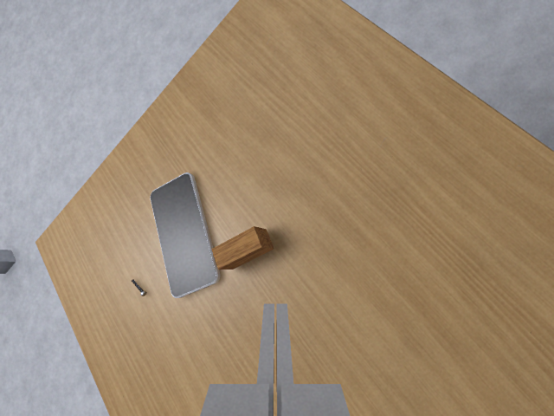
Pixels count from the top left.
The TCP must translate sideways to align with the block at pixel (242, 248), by 3.7 cm left.
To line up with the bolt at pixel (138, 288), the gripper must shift left.
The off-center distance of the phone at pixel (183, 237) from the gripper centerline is 11.9 cm left.
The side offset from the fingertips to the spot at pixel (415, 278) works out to 13.6 cm right.
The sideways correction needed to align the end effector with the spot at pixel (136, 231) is 19.9 cm left.
